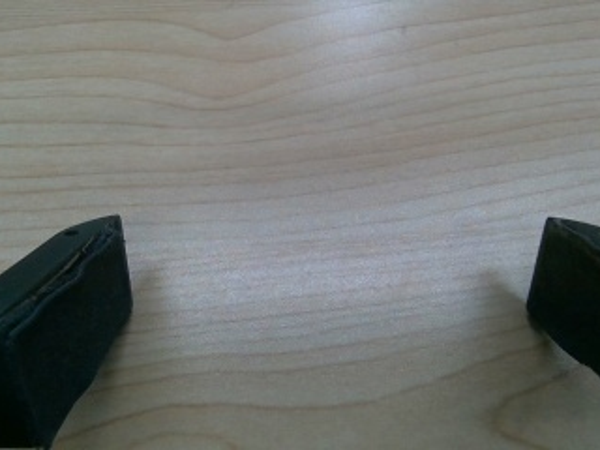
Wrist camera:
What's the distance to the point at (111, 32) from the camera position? approximately 0.141 meters
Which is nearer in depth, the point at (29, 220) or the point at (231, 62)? the point at (29, 220)
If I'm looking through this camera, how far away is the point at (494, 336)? approximately 0.102 meters
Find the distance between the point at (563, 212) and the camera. approximately 0.116 meters
